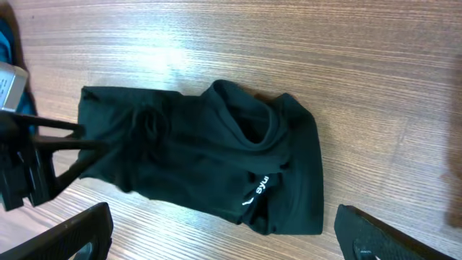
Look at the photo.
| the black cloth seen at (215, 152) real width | 0.201 metres |
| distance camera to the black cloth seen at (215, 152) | 0.329 metres |
